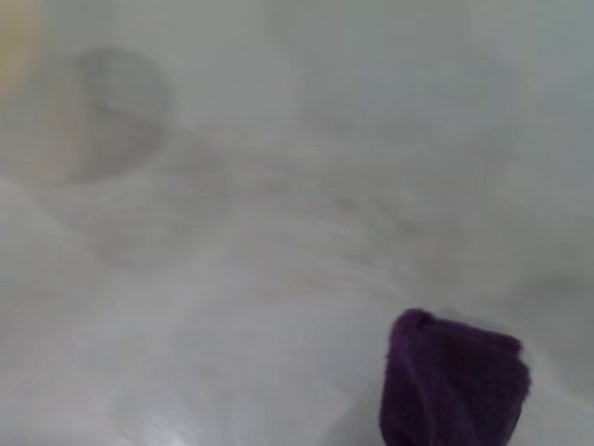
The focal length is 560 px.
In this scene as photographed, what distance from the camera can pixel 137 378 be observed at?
0.239 metres

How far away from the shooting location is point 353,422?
0.230 metres

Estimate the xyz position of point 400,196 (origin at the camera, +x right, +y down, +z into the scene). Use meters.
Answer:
(0.044, -0.013, 0.257)

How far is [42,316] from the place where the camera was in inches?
9.81

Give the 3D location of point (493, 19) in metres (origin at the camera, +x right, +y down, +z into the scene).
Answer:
(0.094, -0.101, 0.281)

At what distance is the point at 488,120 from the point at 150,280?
0.172m

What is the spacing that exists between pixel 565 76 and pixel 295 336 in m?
0.177

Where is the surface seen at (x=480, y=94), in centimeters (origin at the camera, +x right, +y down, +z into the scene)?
(8.4, -6.2, 26.9)

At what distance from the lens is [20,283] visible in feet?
0.834

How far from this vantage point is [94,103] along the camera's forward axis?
280mm

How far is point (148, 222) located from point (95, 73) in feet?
0.281

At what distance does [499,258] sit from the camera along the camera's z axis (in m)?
0.247

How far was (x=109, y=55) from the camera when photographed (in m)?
0.287

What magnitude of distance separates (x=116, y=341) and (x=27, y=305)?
0.044 metres

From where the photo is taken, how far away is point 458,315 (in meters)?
0.240

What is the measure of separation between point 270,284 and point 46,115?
0.141m

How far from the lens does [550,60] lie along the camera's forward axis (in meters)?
0.273

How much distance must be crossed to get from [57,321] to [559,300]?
8.53 inches
